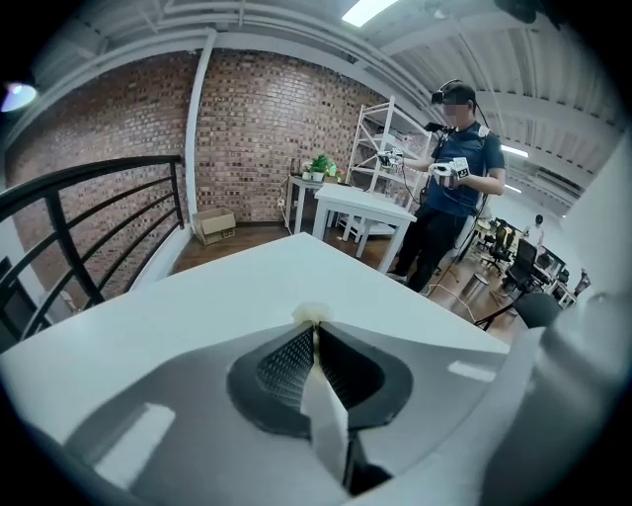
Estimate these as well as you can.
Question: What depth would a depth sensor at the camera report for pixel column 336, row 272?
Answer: 21 cm

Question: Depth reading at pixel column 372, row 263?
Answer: 176 cm

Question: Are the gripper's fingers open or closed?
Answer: closed

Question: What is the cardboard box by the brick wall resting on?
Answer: the floor

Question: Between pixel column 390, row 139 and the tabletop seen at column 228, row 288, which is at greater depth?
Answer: pixel column 390, row 139

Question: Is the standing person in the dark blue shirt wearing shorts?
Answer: no

